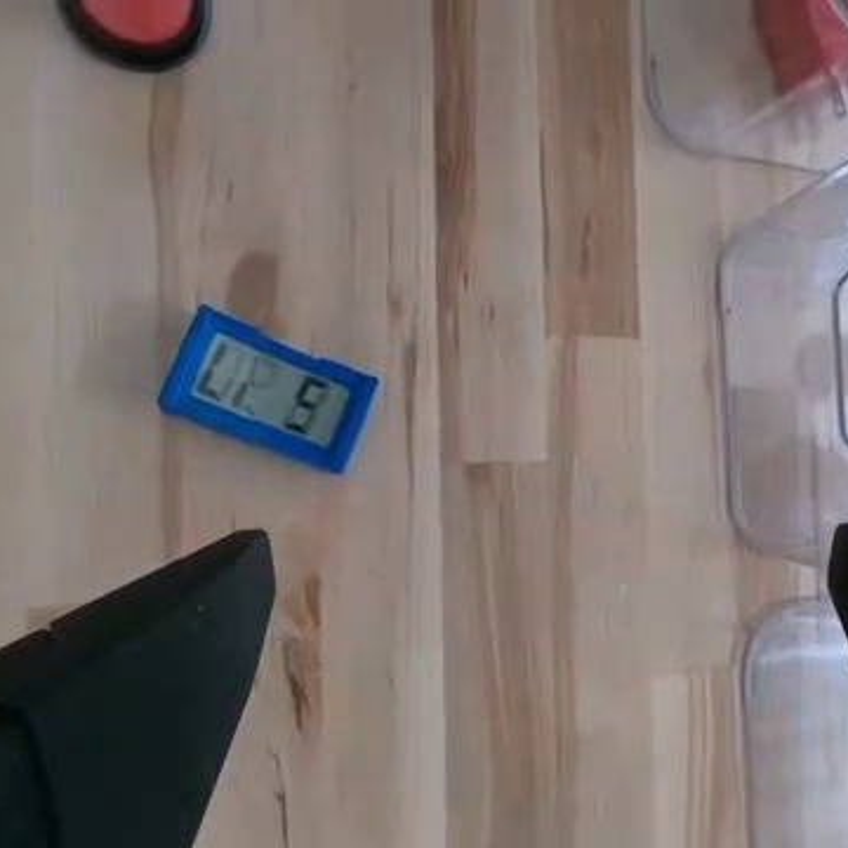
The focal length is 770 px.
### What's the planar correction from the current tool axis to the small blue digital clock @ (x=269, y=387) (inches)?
3.3 in left, 0.8 in down

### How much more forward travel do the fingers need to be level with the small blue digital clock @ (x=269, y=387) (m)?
around 0.141 m

